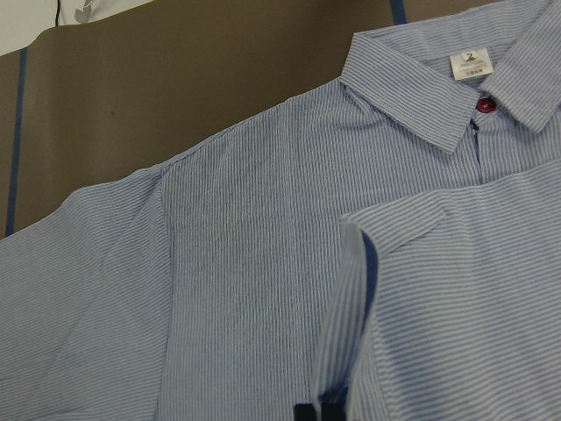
Prompt: Report the depth difference of point (x=3, y=319) with respect to point (x=495, y=78).
Response: 8.3 cm

Prompt: How far does point (x=530, y=245) lie from the point of view of this shot?
Response: 26.3 cm

Prompt: Estimate the distance between the camera and point (x=253, y=161).
Response: 34.0 cm

Prompt: Is point (x=57, y=234) further back in the scene than point (x=351, y=391)? (yes/no)
Response: yes

Prompt: Checking: how far is point (x=172, y=71) from my camera right now?
Response: 39.0 cm

